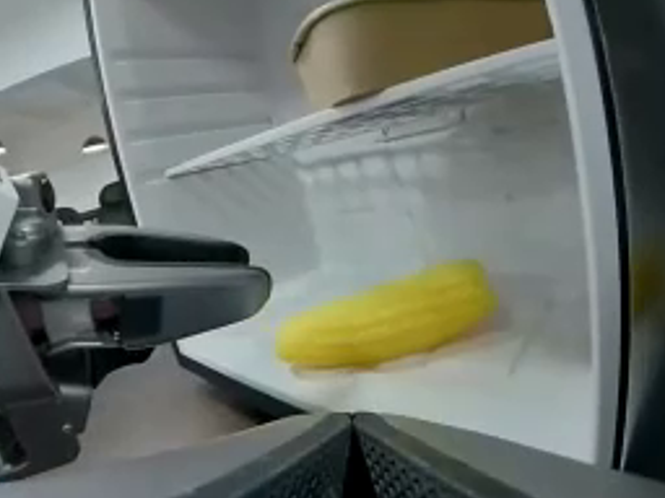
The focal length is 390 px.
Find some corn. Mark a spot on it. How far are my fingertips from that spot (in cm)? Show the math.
Where the fingertips would meet: pixel (330, 396), depth: about 10.7 cm
Corn: pixel (385, 315), depth: about 25.4 cm
Forward = object depth - fingertip depth = 25.4 - 10.7 = 14.7 cm
Right of the fingertips: about 2.7 cm
Down from the fingertips: about 1.5 cm
Total distance = sqrt(forward^2 + right^2 + down^2) = sqrt(14.7^2 + 2.7^2 + 1.5^2) = 15.0 cm
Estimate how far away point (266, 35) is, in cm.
45.8
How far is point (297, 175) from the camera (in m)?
0.492
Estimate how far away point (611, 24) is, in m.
0.072
